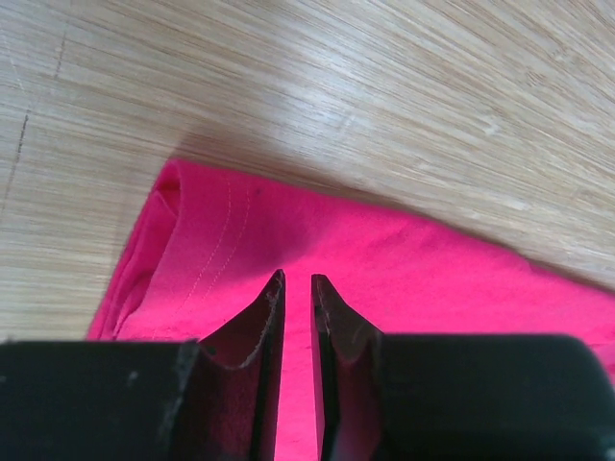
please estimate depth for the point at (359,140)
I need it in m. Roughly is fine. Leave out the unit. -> 0.14
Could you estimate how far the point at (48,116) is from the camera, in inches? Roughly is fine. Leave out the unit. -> 4
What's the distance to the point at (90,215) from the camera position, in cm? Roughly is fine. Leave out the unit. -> 13
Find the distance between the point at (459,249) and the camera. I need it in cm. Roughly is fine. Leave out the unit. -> 20
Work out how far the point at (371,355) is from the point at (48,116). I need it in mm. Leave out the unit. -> 113
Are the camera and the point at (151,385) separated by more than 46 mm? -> No
